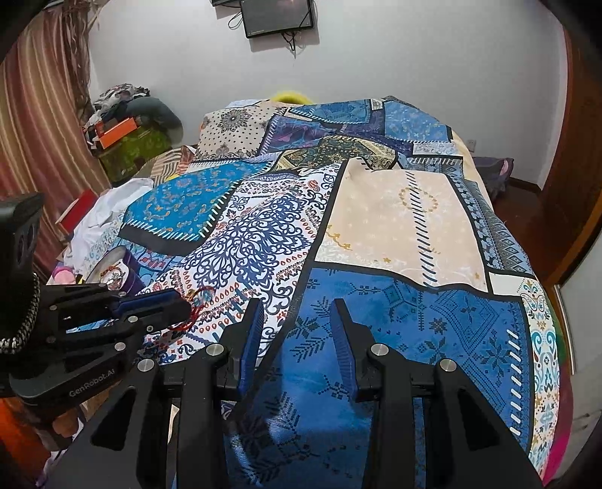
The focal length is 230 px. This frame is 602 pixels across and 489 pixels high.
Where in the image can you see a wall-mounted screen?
[278,16]

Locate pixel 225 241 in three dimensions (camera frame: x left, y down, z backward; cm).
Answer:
(6.3, -0.7, -21.2)

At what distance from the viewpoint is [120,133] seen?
1.08 meters

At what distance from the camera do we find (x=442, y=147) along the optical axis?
17.47 inches

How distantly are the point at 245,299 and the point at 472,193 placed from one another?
0.33 meters

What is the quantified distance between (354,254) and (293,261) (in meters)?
0.05

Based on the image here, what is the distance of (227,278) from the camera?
0.18 m

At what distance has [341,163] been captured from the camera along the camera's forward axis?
293mm

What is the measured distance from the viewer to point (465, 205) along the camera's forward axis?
0.23 m

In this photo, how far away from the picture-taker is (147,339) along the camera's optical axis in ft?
0.48

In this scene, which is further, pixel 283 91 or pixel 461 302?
pixel 283 91

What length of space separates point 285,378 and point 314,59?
1497 millimetres

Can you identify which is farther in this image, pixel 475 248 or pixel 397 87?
pixel 397 87

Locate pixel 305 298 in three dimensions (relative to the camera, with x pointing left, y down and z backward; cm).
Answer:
(-0.9, 3.5, -16.2)

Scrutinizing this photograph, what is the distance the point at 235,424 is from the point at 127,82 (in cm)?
226.3

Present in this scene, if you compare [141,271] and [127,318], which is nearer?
[127,318]

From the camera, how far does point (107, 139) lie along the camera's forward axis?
1034 mm

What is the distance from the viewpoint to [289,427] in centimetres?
8.6
